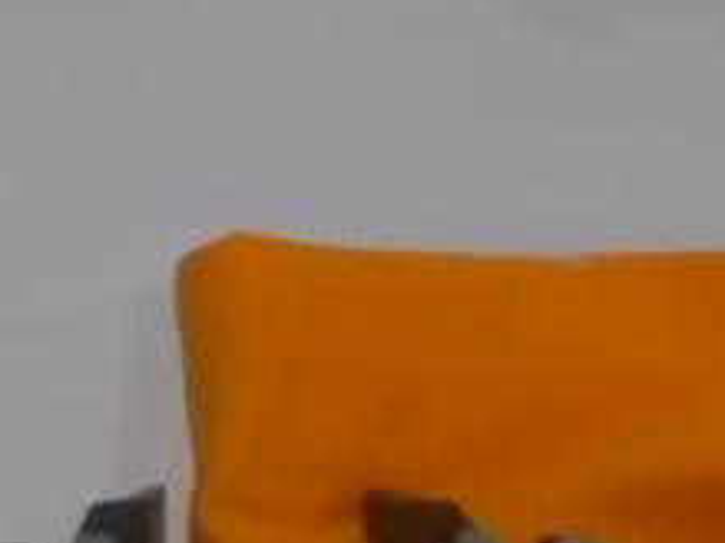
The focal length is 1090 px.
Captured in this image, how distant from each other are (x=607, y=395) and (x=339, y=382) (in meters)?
0.07

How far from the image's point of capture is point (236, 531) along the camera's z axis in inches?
9.87

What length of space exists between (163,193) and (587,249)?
13.3 centimetres

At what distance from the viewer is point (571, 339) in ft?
0.99

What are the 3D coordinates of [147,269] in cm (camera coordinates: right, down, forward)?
(-5.9, -0.1, 29.3)

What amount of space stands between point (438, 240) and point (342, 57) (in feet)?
0.35

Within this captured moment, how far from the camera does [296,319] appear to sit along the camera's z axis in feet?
0.92

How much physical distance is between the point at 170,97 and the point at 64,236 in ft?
0.28

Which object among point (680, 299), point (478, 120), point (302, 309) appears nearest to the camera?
point (302, 309)

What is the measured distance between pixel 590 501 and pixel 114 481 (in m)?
0.12

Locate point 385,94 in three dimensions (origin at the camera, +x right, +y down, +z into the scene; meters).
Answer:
(0.007, -0.064, 0.397)

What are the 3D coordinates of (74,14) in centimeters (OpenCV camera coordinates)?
(-10.7, -9.5, 39.2)

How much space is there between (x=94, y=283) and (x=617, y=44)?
277mm

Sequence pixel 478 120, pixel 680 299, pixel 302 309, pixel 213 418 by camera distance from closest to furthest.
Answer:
pixel 213 418, pixel 302 309, pixel 680 299, pixel 478 120

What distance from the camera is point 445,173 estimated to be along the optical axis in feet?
1.20

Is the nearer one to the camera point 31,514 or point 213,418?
point 31,514

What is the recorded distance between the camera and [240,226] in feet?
1.04

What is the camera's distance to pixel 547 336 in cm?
30.0

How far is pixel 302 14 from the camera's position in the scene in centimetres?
42.9

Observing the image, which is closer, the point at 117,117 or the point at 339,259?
the point at 339,259

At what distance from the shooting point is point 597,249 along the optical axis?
13.85 inches

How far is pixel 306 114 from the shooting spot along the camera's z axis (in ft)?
1.23

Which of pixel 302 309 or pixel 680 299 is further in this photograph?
pixel 680 299
